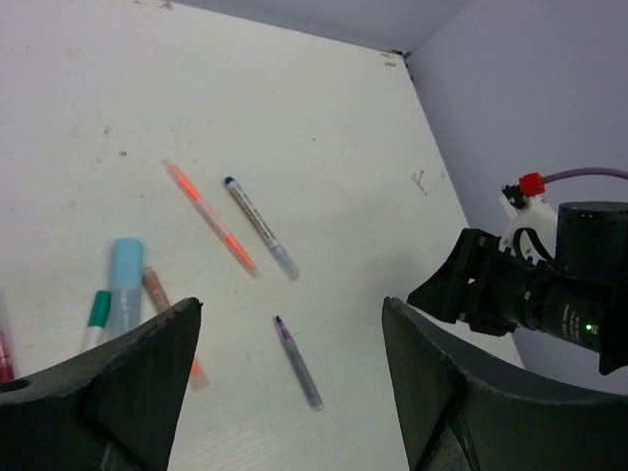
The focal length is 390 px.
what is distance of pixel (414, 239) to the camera 587 mm.
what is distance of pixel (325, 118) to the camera 568 mm.
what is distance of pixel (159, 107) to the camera 424 mm.
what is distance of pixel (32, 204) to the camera 326 mm.
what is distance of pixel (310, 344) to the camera 428 mm.
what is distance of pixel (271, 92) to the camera 526 mm.
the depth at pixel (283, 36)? 578 mm.
